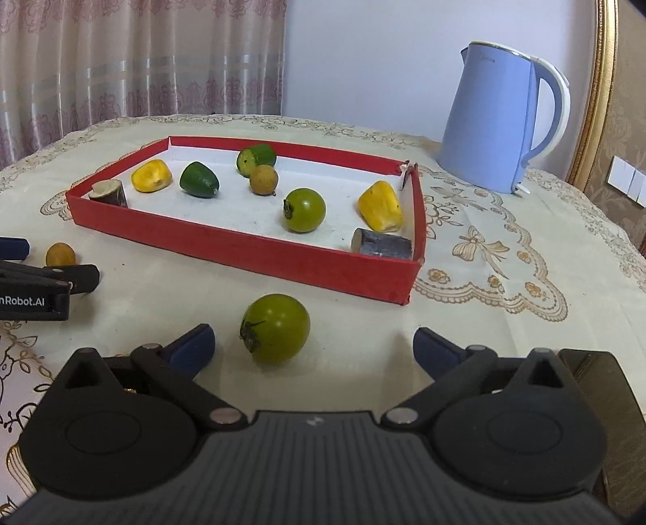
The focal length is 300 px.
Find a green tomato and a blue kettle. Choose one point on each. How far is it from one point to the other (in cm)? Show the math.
Green tomato: pixel (275, 328), depth ≈ 11.8 cm
Blue kettle: pixel (496, 125), depth ≈ 35.4 cm
Gap in the image plane ≈ 36.0 cm
Depth gap = 35.4 - 11.8 = 23.6 cm
Total distance = √(gap in the image plane² + depth gap²) = √(36.0² + 23.6²) = 43.0 cm
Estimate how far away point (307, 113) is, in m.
1.271
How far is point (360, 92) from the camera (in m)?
1.104
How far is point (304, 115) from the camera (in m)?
1.284
